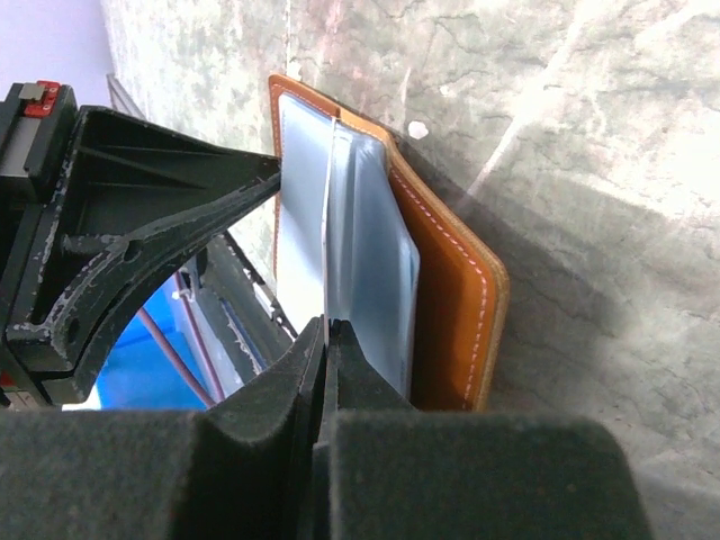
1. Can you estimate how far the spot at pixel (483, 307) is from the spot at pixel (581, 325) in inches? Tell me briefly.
My estimate is 0.8 inches.
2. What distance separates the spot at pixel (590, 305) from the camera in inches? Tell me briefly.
4.1 inches, roughly.
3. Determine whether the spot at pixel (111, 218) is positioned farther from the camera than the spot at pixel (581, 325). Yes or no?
Yes
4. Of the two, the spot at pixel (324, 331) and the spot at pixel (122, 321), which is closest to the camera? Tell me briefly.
The nearer one is the spot at pixel (324, 331).
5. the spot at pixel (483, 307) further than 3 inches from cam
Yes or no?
Yes
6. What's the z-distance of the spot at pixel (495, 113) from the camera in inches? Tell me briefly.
Estimated at 4.5 inches.
